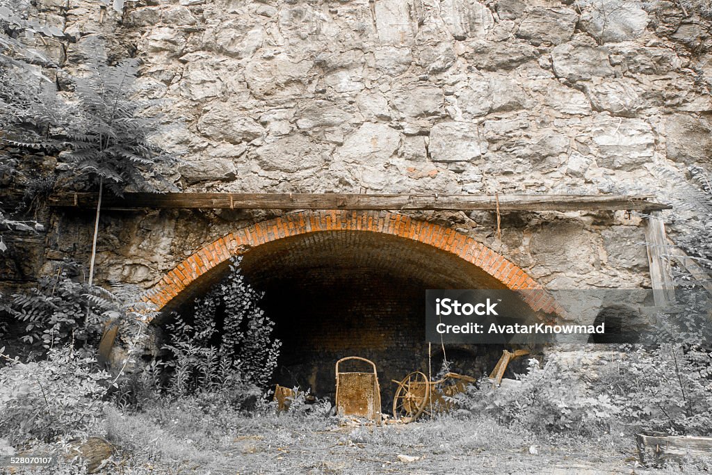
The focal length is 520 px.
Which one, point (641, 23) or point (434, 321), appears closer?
point (641, 23)

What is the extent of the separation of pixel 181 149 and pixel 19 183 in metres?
1.83

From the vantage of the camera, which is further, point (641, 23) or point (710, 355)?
point (641, 23)

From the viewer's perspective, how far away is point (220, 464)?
4113mm

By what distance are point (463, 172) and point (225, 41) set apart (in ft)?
11.2

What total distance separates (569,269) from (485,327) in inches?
89.0

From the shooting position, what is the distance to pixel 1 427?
3768 mm

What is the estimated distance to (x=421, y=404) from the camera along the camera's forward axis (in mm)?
6617

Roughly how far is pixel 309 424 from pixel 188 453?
156cm

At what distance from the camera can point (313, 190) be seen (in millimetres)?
6070

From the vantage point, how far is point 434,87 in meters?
6.43

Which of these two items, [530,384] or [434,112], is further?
[434,112]

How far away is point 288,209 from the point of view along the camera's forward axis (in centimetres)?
578

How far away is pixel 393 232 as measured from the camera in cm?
585

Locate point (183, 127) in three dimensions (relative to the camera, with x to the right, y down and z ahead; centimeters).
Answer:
(-209, -133, 629)

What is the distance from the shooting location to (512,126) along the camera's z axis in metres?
6.29

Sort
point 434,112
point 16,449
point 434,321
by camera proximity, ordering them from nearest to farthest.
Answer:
1. point 16,449
2. point 434,112
3. point 434,321

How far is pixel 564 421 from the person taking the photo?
4.93 metres

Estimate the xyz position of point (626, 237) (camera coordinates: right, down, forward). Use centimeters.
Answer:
(311, 0, 597)

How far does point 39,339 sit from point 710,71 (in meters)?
8.42

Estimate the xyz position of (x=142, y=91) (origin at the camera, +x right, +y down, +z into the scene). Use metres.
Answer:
(-2.61, -1.79, 6.37)

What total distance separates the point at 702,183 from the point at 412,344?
5.16 meters

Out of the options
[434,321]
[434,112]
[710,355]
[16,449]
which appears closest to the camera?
[16,449]
